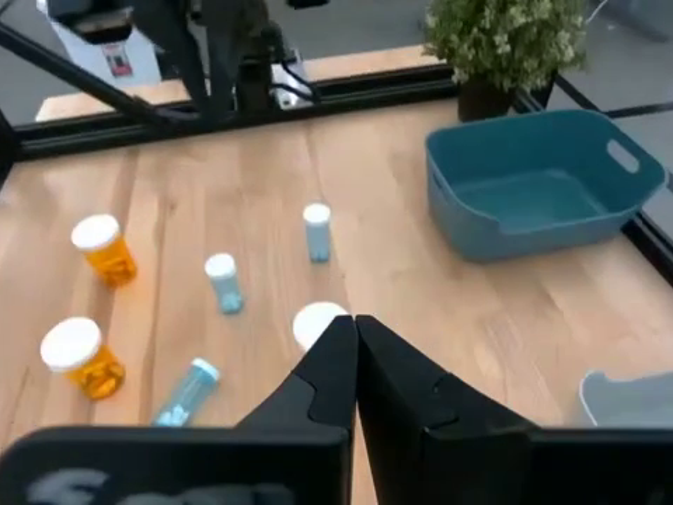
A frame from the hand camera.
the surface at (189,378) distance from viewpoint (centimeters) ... 36.5
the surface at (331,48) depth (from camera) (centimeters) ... 271.9
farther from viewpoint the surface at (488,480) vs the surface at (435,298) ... surface at (435,298)
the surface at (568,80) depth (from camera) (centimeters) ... 234.8
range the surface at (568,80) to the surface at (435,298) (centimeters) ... 236.5
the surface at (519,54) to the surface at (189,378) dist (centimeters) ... 47.1
